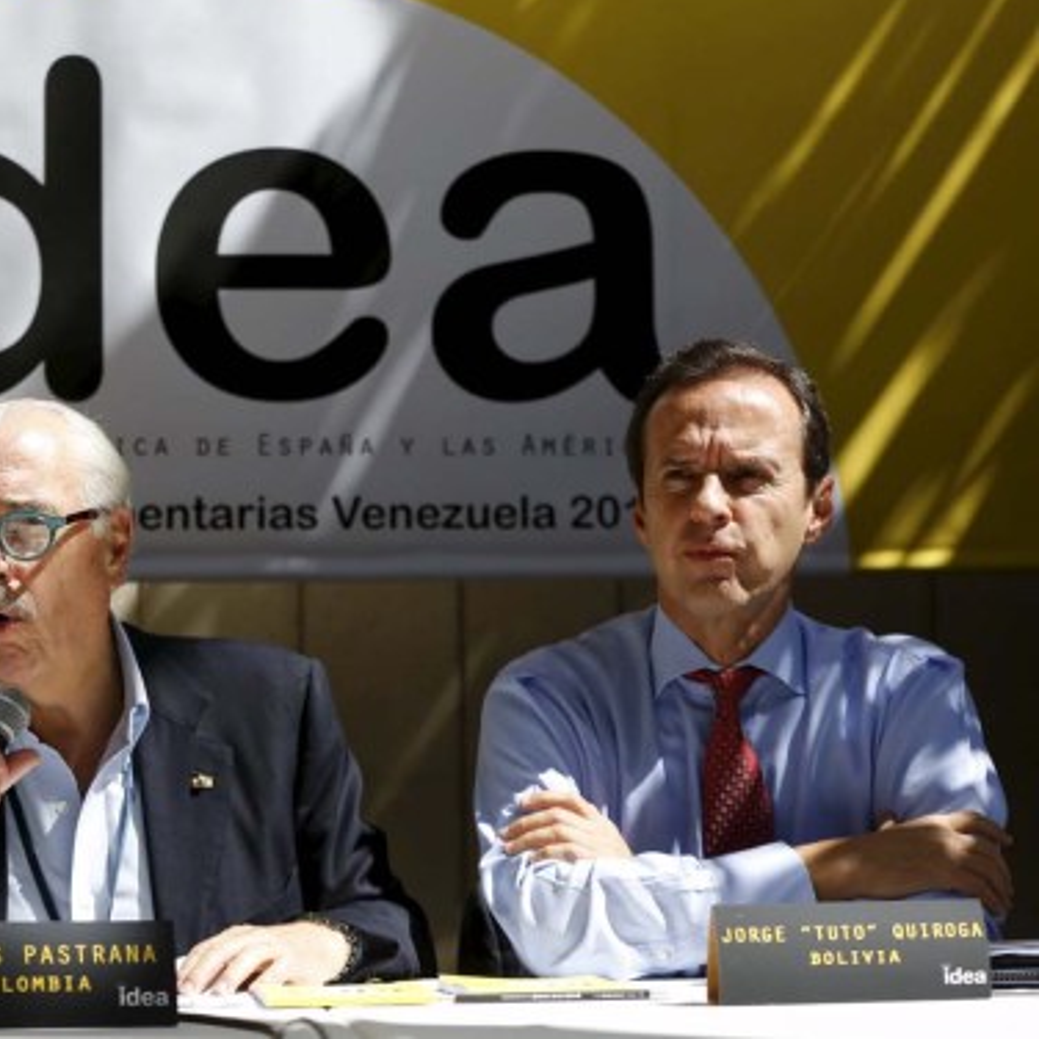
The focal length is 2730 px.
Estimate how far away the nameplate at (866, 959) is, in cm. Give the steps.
Edges: (707, 957), (990, 950)
Real span ≈ 26.5 cm
Apparent span = sqrt((990 - 707)^2 + (957 - 950)^2) = 283 px
Depth = focal length * real span / apparent span = 2730 * 26.5 / 283 = 255.6 cm
